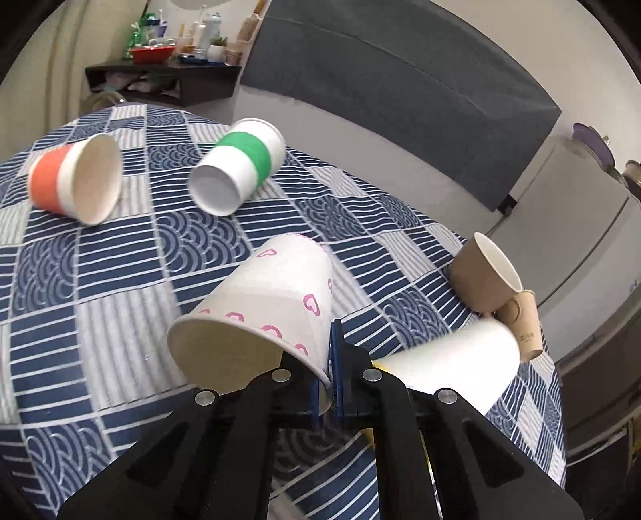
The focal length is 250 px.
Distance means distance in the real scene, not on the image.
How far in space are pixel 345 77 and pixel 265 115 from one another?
1.095 ft

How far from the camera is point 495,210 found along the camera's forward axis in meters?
0.836

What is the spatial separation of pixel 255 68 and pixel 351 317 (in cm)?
94.9

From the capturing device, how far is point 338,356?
3.53 inches

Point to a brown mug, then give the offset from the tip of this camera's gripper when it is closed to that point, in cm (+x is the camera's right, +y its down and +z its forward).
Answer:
[484, 276], offset (18.6, -2.4, 10.3)

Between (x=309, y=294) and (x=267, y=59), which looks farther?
(x=267, y=59)

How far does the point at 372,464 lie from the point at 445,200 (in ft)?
3.200

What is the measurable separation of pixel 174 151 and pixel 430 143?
824 mm

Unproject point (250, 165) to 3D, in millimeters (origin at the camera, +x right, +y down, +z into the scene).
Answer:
(-57, -85, 190)

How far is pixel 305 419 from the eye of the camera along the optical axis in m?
0.062

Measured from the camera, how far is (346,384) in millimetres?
76

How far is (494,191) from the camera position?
78.8 cm

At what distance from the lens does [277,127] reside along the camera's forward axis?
825 mm

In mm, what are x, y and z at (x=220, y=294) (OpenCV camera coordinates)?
(-39, 11, 92)

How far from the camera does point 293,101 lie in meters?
0.749

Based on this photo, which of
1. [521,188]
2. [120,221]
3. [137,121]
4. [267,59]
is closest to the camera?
[120,221]

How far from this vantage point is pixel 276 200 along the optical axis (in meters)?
0.256

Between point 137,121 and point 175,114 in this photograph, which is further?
point 175,114
